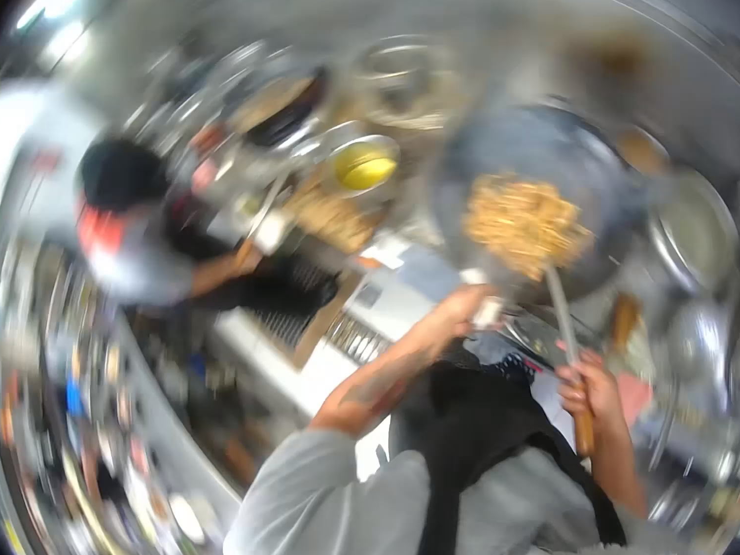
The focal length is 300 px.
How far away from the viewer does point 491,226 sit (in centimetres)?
57.6

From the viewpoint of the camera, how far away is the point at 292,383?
1.600 meters

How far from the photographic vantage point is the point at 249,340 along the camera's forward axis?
1685mm

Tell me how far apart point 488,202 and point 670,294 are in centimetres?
56.9

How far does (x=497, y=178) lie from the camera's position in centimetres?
63.0

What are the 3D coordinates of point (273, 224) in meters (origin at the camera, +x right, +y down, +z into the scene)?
(-0.298, -0.163, 0.888)

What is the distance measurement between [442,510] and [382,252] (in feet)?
2.080

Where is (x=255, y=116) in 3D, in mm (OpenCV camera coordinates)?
(-435, -599, 950)

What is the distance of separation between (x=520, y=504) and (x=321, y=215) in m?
0.816

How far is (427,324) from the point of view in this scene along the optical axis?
0.445m

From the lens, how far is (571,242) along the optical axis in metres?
0.514

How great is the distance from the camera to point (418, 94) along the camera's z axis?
795mm

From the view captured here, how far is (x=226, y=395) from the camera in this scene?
1.319 meters

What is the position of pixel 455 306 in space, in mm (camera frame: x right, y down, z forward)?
(130, 43, 445)

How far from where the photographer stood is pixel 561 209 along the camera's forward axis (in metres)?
0.505
